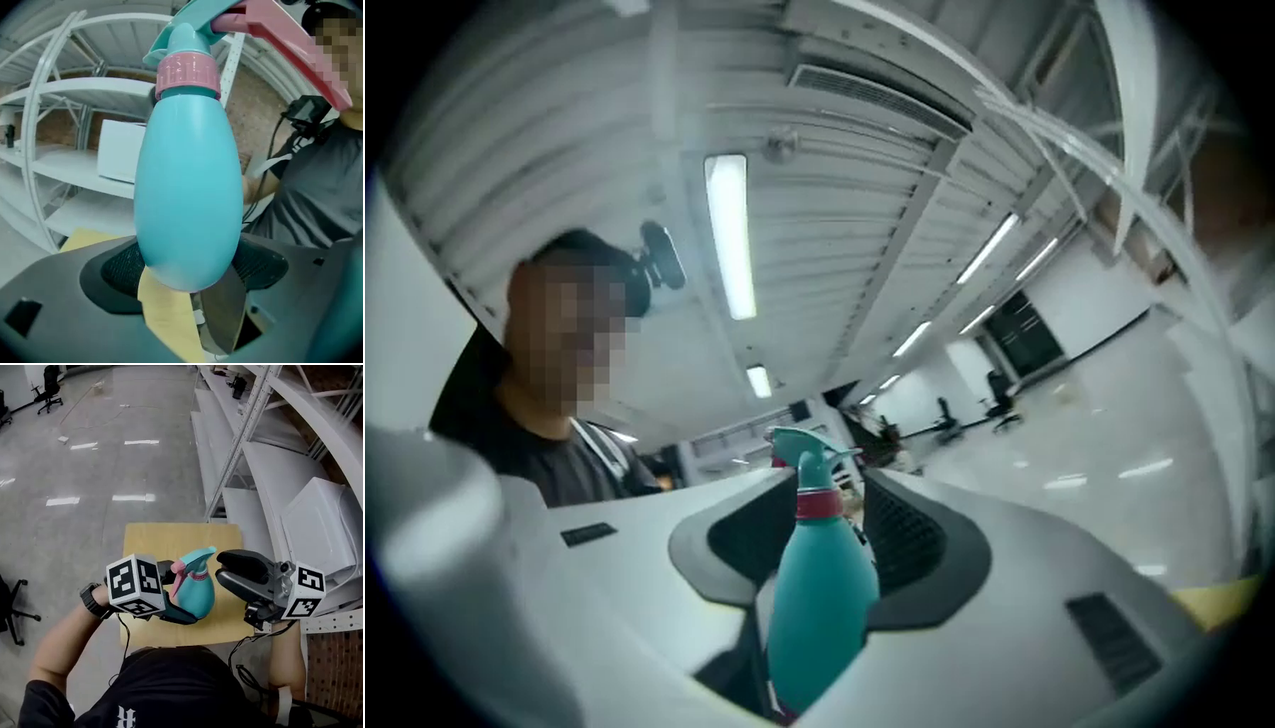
(1) Next, the distance between the spot at (784, 268) and the spot at (1014, 448).
A. 12.9 ft B. 27.8 ft C. 6.0 ft
Solution: A. 12.9 ft
(2) Depth to the spot at (976, 216), please.
A. 1.9 ft B. 3.7 ft C. 6.9 ft
Solution: C. 6.9 ft
(3) Depth to the spot at (843, 264), please.
A. 23.7 ft B. 7.1 ft C. 13.0 ft D. 43.0 ft
Solution: B. 7.1 ft
(4) Let me know the depth of the spot at (784, 268).
A. 12.5 ft B. 6.2 ft
Solution: B. 6.2 ft
(5) Which sits closer to the camera, the spot at (1014, 448) or the spot at (916, 191), in this frame?
A. the spot at (1014, 448) B. the spot at (916, 191)
Solution: B. the spot at (916, 191)
(6) Can you tell me which is farther away, the spot at (893, 296) or the spot at (728, 347)?
A. the spot at (893, 296) B. the spot at (728, 347)
Solution: A. the spot at (893, 296)
(7) For the log: distance between the spot at (893, 296) and the spot at (916, 191)?
A. 1.8 ft B. 9.5 ft C. 3.2 ft D. 5.5 ft
Solution: D. 5.5 ft
(8) Give me the direct distance from the spot at (976, 216) to the spot at (843, 264).
A. 3.4 ft B. 6.4 ft
Solution: B. 6.4 ft
